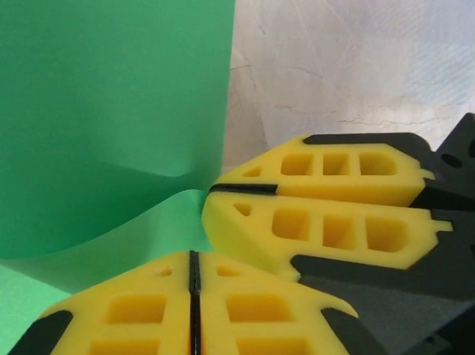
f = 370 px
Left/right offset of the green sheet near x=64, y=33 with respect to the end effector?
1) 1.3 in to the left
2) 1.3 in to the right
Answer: 1)
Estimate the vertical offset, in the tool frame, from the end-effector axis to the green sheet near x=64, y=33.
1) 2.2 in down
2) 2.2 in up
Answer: 2)
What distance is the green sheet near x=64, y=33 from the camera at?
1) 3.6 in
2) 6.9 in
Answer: 1)
